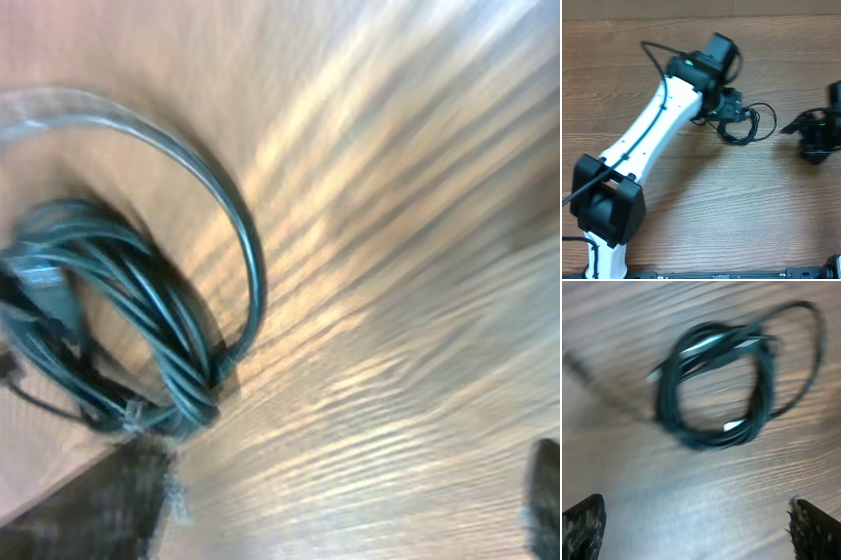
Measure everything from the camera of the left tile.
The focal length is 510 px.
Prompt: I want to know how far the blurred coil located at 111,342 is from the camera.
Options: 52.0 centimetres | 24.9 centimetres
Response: 24.9 centimetres

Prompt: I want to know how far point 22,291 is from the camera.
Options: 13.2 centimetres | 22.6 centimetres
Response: 22.6 centimetres

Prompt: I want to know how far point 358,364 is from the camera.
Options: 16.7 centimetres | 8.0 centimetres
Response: 16.7 centimetres

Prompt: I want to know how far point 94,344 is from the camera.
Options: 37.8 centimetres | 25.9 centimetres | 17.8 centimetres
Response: 25.9 centimetres

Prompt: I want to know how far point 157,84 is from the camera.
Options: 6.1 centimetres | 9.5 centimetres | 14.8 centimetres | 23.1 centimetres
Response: 14.8 centimetres

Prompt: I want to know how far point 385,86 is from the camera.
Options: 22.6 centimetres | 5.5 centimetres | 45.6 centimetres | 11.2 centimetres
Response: 11.2 centimetres

